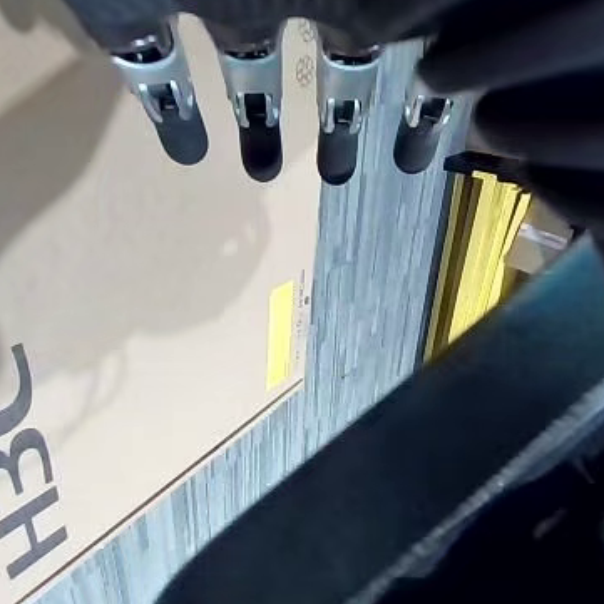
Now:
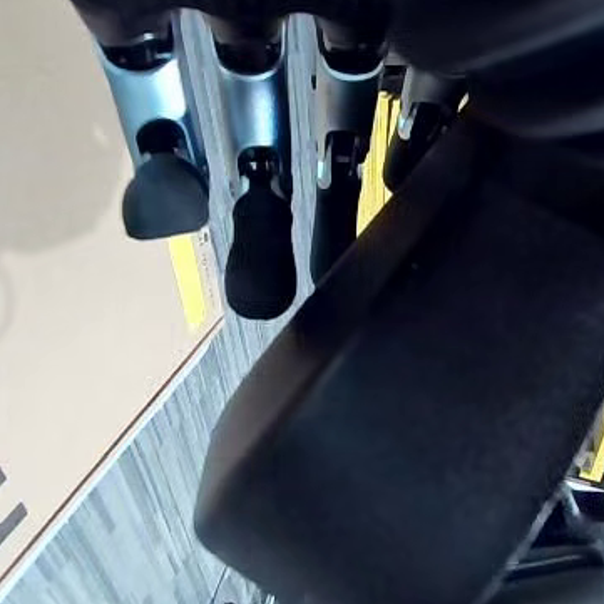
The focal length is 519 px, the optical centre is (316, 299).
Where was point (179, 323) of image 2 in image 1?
[261, 378]
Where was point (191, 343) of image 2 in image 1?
[267, 399]
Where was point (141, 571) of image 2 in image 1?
hidden
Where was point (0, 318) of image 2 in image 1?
[97, 346]
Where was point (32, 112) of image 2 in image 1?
[178, 164]
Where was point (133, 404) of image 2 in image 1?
[193, 451]
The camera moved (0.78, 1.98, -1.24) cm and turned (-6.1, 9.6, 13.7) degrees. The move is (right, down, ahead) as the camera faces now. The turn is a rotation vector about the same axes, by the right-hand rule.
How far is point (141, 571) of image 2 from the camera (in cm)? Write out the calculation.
Match in image 1: hidden, so can't triangulate
Estimated depth ≈ 138.1 cm
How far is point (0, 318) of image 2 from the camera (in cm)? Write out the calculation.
Match in image 1: (97, 346)
Lens distortion: small
Without the rotation = (97, 346) rotated by (6.1, -9.6, -13.7) degrees = (2, 358)
Disparity in y = 358 − 318 = 40 px
Pixels from centre = 358 − 299 = 59 px
Depth = (focal length × move down − pixels from centre × move ahead) / disparity = (519 × 1.98 − 59 × (-1.24)) / 40 = (1027.62 − (-73.16)) / 40 = 1100.78 / 40 = 27.5 cm
